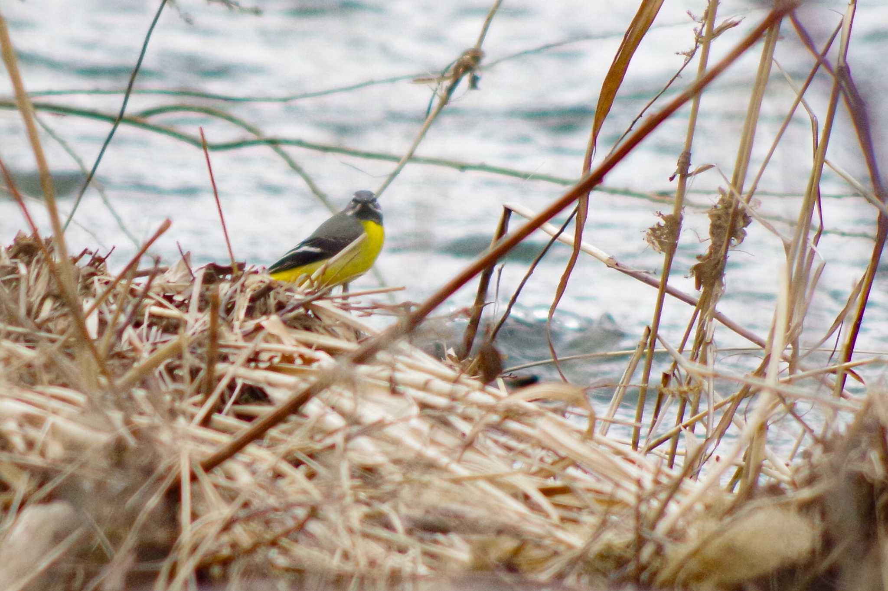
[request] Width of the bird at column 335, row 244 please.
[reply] 4.5 cm wide.
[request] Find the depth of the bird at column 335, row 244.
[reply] Approximately 99.4 cm.
